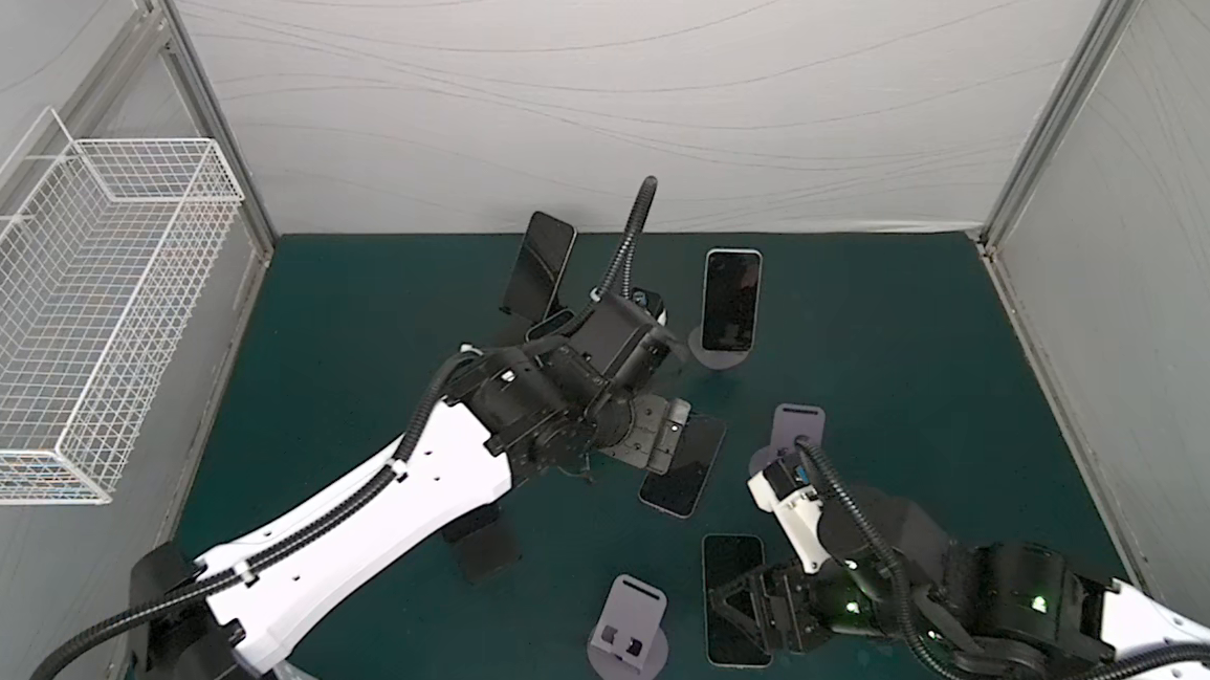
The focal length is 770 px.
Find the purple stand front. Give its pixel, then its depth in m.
(629, 648), 0.784 m
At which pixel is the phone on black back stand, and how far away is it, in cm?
(539, 255), 138.7 cm
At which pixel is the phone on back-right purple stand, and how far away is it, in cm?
(731, 313), 103.3 cm
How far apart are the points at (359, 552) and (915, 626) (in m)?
0.362
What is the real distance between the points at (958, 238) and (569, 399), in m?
0.987
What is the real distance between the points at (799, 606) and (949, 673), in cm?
12.6
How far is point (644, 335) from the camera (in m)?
0.555
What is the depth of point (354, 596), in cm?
46.7
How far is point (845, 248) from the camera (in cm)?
125.4
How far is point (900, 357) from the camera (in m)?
1.092
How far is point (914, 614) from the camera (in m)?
0.512
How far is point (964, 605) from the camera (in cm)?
52.1
